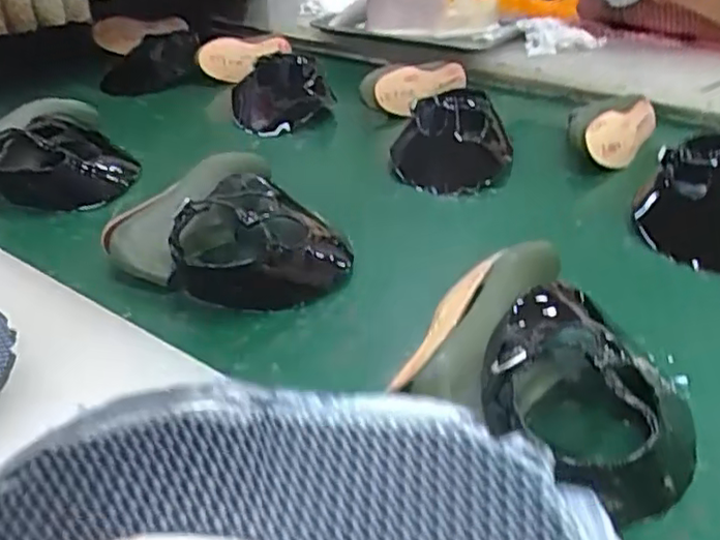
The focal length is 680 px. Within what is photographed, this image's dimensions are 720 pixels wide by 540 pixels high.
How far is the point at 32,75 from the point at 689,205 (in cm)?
98.5

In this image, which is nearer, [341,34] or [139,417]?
[139,417]

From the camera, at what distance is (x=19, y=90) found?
1125 mm

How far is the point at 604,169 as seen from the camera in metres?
0.827

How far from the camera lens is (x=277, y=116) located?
1027 mm

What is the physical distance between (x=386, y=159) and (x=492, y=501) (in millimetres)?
720

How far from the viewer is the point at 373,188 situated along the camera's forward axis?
0.843m

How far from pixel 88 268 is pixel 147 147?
37.6cm

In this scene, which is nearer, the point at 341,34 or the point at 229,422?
the point at 229,422

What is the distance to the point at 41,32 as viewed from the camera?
3.838 ft

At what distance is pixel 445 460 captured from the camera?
226 millimetres

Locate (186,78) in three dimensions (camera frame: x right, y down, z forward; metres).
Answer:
(-0.313, -0.347, 1.232)

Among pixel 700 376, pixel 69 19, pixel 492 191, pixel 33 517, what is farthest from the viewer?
pixel 69 19

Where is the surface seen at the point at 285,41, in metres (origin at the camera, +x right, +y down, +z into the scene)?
(-0.145, -0.443, 1.320)

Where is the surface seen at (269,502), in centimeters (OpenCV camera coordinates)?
(-3.0, 7.7, 22.5)

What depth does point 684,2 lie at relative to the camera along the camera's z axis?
42.56 inches

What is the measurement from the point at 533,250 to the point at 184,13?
1.238m

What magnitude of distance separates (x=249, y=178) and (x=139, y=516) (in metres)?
0.518

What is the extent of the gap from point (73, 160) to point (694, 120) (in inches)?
32.17

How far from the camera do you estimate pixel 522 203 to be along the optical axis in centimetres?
80.8

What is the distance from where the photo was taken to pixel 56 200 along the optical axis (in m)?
0.817

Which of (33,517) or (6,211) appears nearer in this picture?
(33,517)

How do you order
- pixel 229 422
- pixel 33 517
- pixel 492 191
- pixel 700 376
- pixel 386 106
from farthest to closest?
pixel 386 106 > pixel 492 191 > pixel 700 376 > pixel 229 422 > pixel 33 517
